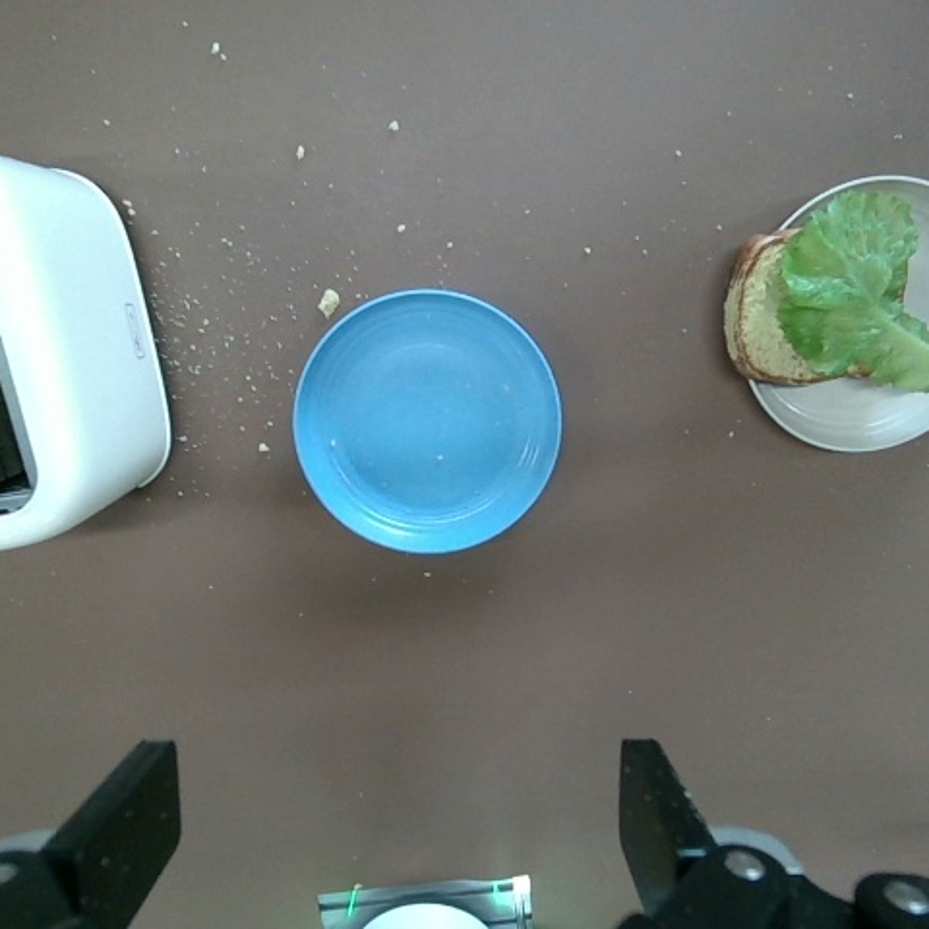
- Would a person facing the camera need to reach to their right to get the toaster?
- Yes
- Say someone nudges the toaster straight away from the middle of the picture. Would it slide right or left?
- Left
